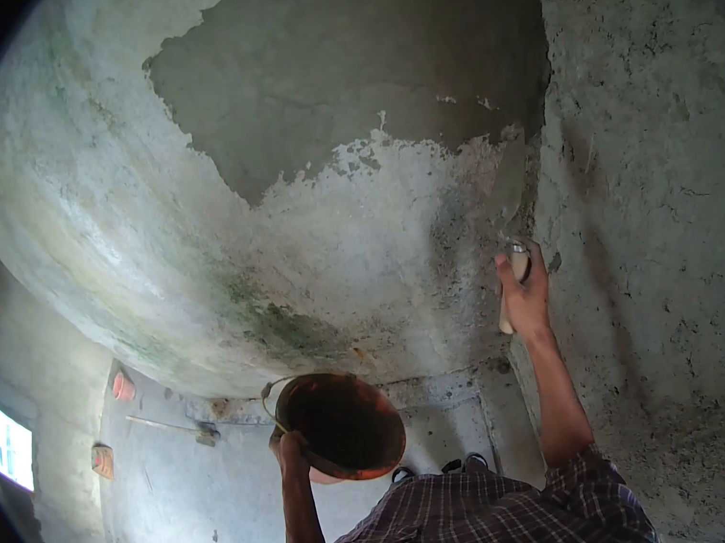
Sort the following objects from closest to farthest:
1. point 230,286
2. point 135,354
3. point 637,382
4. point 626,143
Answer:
point 626,143 < point 637,382 < point 230,286 < point 135,354

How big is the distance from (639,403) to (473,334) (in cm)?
73.3

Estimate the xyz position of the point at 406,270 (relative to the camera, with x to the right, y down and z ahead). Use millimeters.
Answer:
(108, -2, 717)

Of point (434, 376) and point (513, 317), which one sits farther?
point (434, 376)

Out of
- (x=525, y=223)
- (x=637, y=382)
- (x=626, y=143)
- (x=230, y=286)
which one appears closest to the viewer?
(x=626, y=143)

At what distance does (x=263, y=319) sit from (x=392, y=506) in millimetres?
658

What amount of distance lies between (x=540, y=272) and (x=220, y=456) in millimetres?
1972

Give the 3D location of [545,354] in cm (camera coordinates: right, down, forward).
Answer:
(23.3, 10.8, 31.6)

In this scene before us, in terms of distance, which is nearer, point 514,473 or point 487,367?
point 514,473

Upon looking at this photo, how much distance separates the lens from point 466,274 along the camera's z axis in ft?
2.44

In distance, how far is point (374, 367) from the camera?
119.8 centimetres

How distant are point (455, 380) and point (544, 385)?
1.01 m

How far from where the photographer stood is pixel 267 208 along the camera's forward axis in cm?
55.5

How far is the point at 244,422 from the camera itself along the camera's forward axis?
4.831 feet

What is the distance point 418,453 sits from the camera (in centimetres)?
116.9

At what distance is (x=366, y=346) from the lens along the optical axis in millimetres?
1033

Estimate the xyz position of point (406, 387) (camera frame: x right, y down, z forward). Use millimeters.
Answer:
(199, 555, 1322)

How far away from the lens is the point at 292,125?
1.405 feet

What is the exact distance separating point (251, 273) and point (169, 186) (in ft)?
0.98

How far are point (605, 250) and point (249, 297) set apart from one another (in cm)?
81.5

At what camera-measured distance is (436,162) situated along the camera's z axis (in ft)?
1.61

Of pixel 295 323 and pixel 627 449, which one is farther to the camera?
pixel 295 323

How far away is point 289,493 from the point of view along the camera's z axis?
0.39 metres
